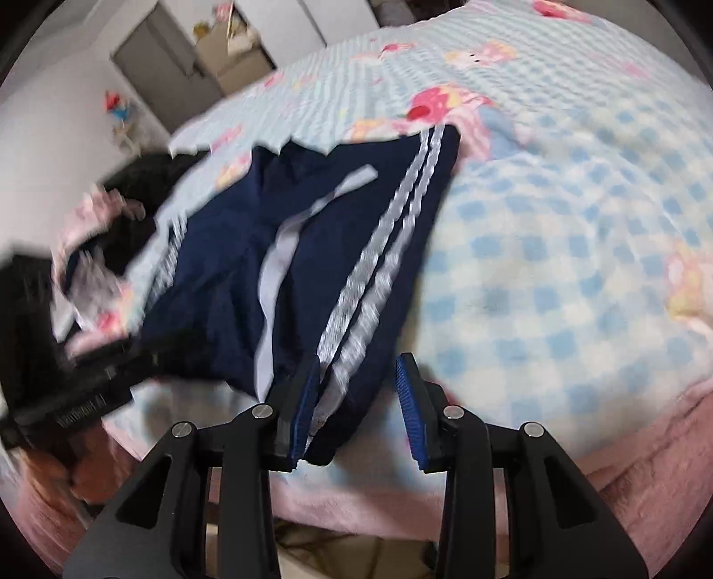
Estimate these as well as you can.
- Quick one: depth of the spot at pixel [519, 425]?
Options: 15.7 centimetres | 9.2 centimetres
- 9.2 centimetres
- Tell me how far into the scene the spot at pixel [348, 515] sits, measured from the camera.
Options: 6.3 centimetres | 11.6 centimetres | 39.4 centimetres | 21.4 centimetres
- 11.6 centimetres
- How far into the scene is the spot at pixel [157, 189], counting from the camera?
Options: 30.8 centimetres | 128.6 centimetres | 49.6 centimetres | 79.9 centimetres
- 49.6 centimetres
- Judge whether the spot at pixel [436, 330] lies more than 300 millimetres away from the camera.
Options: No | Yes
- No
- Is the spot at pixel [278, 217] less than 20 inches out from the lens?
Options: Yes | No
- Yes
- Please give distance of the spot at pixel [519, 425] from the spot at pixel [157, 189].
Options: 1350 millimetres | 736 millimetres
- 736 millimetres
